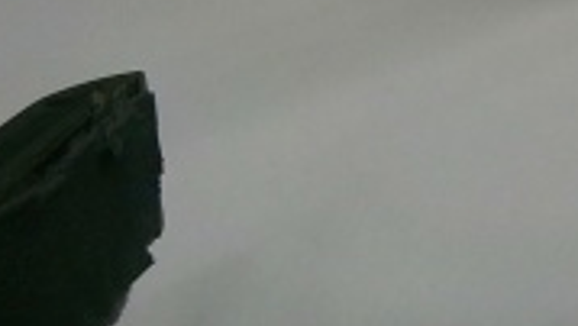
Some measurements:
The camera's distance to the spot at 557,221 comes out to 7 in.
The vector from the spot at 389,4 to the spot at 324,269 has a length of 5 in.
Judging by eye, the spot at 37,79 is 9 in from the camera.
In the real scene, the spot at 557,221 and the spot at 547,98 are separated by 2 in, point to point.
The depth of the spot at 547,98 is 9 in.
The depth of the spot at 557,259 is 7 in.
The photo places the spot at 324,198 at a depth of 8 in.
